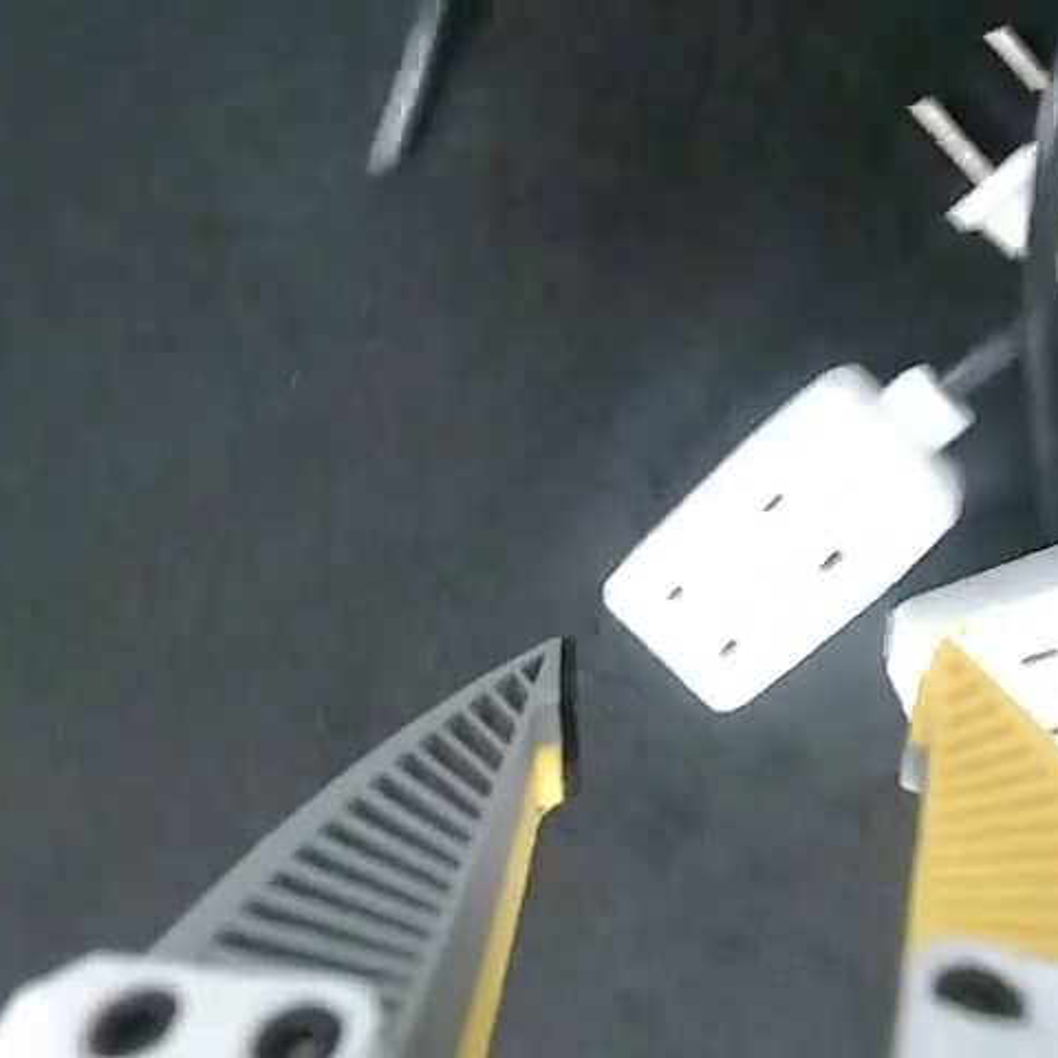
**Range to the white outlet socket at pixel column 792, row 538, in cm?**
About 14.8 centimeters.

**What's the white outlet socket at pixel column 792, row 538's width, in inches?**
About 1.2 inches.

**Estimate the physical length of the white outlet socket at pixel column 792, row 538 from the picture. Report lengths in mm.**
About 59 millimeters.

